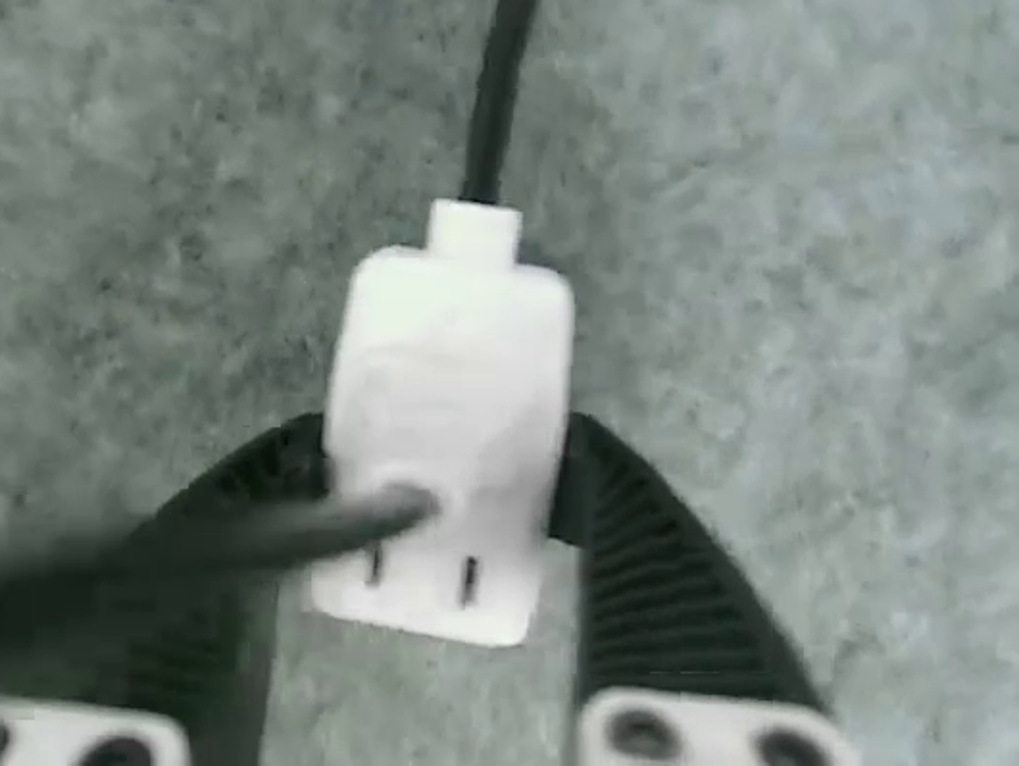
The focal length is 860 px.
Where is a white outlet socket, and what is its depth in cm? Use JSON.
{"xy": [452, 353], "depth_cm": 11.5}
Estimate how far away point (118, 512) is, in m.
0.133
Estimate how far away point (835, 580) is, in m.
0.149
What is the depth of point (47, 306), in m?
0.127
